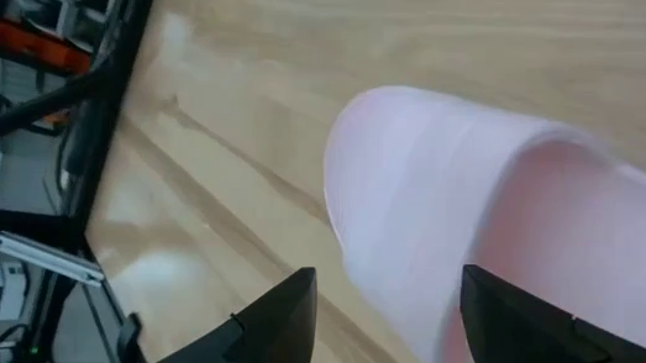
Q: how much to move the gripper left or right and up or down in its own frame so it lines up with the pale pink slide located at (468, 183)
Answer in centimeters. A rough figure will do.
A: 3 right, 2 up
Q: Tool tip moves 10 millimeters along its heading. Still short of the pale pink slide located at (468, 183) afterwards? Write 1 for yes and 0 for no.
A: 1
